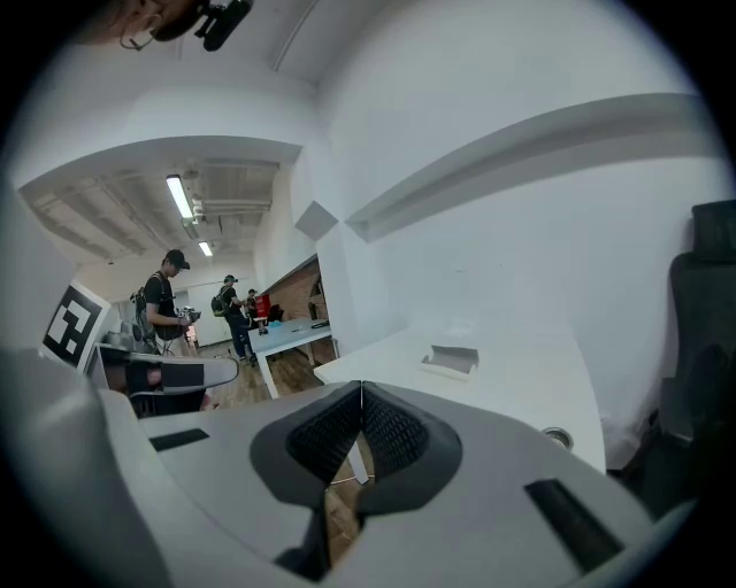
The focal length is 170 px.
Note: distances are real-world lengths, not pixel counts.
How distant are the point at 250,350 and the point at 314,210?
11.191ft

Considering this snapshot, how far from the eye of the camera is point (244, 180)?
223.7 centimetres

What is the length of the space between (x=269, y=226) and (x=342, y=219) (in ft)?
8.308

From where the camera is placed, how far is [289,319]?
3047mm

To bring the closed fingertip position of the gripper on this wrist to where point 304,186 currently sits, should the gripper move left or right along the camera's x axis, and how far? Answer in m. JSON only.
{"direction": "left", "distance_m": 0.422}

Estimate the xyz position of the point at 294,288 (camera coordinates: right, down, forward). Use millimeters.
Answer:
(-1107, -84, 2525)

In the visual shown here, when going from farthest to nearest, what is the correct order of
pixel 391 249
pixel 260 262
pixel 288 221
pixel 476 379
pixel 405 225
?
pixel 260 262, pixel 288 221, pixel 391 249, pixel 405 225, pixel 476 379

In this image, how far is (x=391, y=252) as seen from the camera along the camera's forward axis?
1008mm

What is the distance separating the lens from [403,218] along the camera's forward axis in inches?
35.53

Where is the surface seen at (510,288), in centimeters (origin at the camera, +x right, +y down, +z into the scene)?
(55.9, -2.2, 57.1)

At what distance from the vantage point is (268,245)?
3030 millimetres

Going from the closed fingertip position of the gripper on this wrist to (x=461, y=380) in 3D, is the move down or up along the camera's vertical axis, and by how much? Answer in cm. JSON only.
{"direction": "down", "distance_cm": 17.6}

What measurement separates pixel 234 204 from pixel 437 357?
346.6 centimetres

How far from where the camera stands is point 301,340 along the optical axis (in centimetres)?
128.5

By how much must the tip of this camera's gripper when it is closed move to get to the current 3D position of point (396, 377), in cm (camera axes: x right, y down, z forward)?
(9.4, 20.2, 39.4)

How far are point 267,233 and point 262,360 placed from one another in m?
2.814

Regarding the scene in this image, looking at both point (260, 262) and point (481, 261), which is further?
point (260, 262)

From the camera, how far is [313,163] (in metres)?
0.953

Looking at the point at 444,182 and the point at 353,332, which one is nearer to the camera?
the point at 444,182

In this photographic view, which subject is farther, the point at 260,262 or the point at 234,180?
the point at 260,262

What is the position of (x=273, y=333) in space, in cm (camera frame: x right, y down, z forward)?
(-91.0, 37.8, 153.0)

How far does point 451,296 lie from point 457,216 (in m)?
0.369

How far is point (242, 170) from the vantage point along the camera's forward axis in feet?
6.581

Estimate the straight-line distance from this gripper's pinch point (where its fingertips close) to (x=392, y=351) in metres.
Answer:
0.627

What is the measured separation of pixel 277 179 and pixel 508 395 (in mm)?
3268

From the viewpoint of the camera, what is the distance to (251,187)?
96.53 inches

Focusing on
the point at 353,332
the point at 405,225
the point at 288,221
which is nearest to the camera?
the point at 405,225
